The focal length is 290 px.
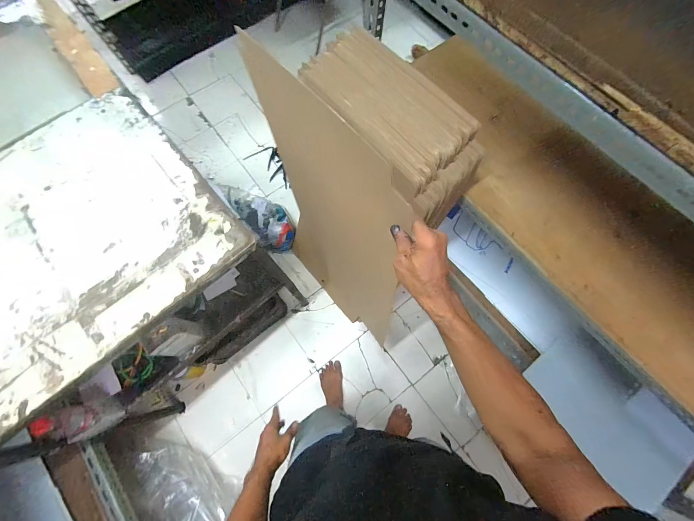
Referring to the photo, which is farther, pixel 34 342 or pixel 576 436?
pixel 576 436

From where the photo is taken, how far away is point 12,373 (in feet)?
1.90

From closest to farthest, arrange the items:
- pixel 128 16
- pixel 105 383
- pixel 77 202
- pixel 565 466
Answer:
pixel 565 466, pixel 77 202, pixel 105 383, pixel 128 16

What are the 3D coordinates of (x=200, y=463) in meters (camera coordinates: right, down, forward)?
(-0.573, 0.793, 1.143)

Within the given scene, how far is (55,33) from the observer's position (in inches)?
34.19

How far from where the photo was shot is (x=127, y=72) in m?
1.68

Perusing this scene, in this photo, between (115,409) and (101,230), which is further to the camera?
(115,409)

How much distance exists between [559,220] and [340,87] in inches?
23.22

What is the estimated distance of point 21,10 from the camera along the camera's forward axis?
0.87 metres

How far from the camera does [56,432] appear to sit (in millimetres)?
688

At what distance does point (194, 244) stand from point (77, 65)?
0.62 meters

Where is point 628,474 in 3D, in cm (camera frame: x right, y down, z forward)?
(101.0, 77.0, 105.3)

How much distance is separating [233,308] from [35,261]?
1.538ft

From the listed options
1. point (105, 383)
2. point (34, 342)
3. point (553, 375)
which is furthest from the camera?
point (553, 375)

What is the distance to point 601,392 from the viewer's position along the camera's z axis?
38.85 inches

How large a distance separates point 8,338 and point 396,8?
210.5cm

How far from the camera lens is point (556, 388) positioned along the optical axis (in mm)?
1142

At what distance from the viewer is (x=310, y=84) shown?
0.65 metres

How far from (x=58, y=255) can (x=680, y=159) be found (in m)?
1.11

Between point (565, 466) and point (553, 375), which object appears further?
point (553, 375)

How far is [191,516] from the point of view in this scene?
101.8cm

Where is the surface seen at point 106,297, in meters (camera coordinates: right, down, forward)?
(-0.512, 0.078, 0.623)

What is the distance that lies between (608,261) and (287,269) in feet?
3.83
